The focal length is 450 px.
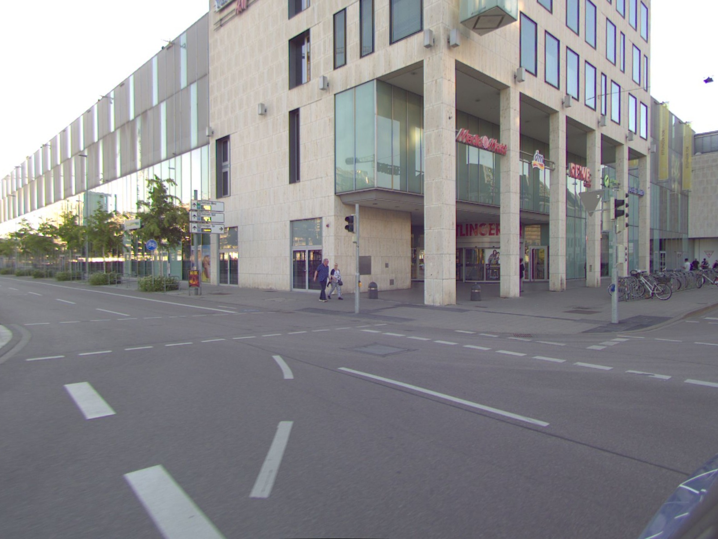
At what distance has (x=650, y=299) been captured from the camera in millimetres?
18476

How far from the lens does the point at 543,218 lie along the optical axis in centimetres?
3176

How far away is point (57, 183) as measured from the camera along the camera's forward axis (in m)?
55.1

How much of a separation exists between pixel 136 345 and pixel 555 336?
861 centimetres

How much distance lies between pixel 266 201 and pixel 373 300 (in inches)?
383

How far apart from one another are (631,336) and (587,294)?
1189 cm

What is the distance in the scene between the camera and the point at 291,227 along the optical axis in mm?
22994

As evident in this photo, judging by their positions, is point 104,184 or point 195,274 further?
point 104,184

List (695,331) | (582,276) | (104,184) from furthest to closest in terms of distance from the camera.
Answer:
(104,184)
(582,276)
(695,331)

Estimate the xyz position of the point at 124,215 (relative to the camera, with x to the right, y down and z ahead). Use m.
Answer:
(-17.81, -3.96, 33.02)

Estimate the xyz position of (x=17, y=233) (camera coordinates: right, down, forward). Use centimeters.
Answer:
(-4127, -422, 5178)

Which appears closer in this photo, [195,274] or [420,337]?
[420,337]

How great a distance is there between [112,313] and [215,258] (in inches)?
599

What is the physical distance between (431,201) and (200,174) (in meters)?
18.7

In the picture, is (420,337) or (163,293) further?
(163,293)

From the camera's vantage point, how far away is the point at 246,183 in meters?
25.6

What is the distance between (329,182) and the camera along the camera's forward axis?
20.9 meters

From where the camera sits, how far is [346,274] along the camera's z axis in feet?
69.8

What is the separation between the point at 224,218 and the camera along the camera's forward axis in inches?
1075

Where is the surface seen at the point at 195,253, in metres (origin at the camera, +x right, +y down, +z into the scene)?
(-11.34, -1.06, 30.42)

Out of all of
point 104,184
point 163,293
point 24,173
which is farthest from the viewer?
point 24,173

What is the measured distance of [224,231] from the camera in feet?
90.5

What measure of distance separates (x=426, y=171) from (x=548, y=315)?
6814 millimetres
